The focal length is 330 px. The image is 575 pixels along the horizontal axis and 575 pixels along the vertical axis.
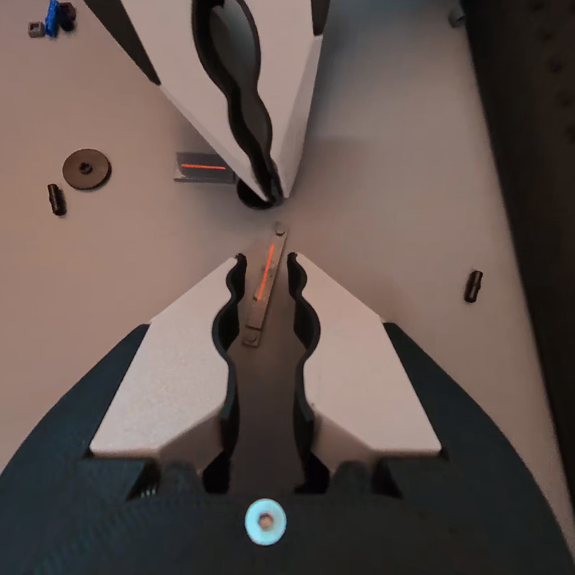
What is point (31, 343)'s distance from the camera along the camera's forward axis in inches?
5.82

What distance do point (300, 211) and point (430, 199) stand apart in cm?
7.2

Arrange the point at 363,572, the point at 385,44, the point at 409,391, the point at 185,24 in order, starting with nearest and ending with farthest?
the point at 363,572 < the point at 409,391 < the point at 185,24 < the point at 385,44

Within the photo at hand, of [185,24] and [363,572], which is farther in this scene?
[185,24]

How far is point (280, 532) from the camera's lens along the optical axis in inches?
1.89

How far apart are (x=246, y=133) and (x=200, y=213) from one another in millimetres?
50

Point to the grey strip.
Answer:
(264,284)

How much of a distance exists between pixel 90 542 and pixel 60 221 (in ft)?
0.540

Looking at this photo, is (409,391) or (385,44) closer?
(409,391)

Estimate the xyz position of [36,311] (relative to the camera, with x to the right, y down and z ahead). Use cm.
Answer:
(-12.2, 1.2, 15.2)

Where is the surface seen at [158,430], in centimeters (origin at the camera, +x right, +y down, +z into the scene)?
(-2.6, 2.9, 6.4)

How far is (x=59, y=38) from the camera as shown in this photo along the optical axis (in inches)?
7.48

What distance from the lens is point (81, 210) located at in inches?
6.54

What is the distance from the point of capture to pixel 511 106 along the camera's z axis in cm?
19.2

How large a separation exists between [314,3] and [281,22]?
0.011 meters

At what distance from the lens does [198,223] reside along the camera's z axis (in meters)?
0.171

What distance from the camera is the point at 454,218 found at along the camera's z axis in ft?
0.611

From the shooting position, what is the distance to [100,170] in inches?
6.70
